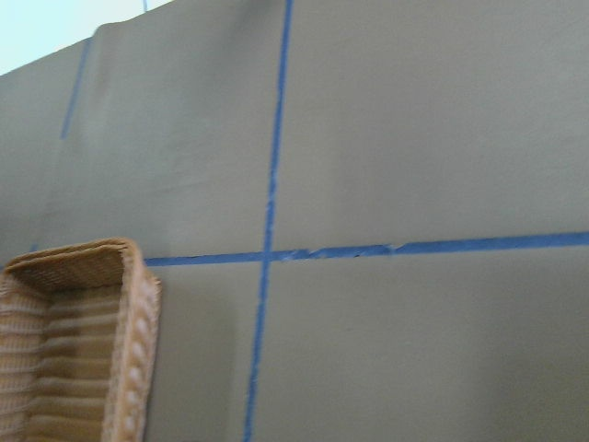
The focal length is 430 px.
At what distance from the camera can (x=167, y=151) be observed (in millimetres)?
545

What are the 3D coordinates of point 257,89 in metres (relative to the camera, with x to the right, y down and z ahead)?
(-0.045, -0.153, 0.503)

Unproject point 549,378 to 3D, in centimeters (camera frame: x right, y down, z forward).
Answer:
(17.5, 10.9, 29.1)

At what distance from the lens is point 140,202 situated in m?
0.54

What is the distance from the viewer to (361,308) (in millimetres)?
367

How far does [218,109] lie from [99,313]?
0.927 feet

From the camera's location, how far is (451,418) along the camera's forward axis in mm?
311

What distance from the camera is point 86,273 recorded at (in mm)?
495

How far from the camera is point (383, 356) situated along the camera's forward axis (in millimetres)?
347

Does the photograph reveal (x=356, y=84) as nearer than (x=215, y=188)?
Yes

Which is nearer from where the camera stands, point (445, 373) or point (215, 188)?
point (445, 373)

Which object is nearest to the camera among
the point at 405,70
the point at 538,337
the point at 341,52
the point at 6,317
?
the point at 538,337

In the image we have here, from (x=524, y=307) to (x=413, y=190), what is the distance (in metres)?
0.13

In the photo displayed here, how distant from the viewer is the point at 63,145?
2.189 feet

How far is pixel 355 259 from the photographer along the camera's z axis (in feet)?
1.26

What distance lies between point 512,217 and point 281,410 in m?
0.25

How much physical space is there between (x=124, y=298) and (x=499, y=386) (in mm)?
326

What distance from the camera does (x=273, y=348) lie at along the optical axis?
39.4cm

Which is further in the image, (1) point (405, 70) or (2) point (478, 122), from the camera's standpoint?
(1) point (405, 70)

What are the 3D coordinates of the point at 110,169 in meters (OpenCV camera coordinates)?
(-0.256, -0.069, 0.590)

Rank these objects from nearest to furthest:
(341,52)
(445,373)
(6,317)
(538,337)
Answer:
(538,337) → (445,373) → (341,52) → (6,317)

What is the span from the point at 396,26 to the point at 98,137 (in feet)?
1.46

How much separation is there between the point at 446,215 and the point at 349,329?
0.416 ft
